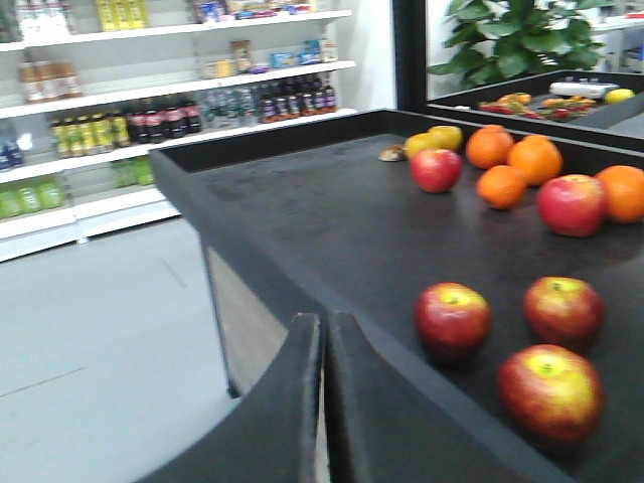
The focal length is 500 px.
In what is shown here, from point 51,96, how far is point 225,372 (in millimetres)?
1919

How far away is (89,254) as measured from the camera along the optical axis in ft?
8.425

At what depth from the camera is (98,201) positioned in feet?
9.272

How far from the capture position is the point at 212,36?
3085 millimetres

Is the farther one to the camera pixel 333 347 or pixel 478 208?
pixel 478 208

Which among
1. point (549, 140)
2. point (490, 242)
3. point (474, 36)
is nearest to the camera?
point (490, 242)

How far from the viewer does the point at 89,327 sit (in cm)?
192.6

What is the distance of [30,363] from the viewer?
5.721 feet

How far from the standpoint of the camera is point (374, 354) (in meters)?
0.096

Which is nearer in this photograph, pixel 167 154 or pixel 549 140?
pixel 549 140

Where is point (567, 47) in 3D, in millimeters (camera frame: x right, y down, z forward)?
(1215, -881, 2468)

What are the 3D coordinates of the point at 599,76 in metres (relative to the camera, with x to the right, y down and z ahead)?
(0.962, -0.517, 1.729)

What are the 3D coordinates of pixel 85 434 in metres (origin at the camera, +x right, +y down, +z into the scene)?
(-0.657, 0.582, 1.414)

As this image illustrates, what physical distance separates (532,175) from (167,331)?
1400mm

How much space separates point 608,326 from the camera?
0.569 meters

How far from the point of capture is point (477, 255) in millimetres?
751

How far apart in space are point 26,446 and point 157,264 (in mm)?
1093

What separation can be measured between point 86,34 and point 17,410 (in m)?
1.830

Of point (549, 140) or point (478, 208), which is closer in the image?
point (478, 208)

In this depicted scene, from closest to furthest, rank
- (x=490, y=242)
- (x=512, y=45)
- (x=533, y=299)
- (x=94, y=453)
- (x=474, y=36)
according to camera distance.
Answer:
(x=533, y=299) → (x=490, y=242) → (x=94, y=453) → (x=512, y=45) → (x=474, y=36)

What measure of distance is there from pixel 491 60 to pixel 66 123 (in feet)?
7.523

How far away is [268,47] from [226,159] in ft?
7.287

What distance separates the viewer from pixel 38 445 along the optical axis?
138.8 cm
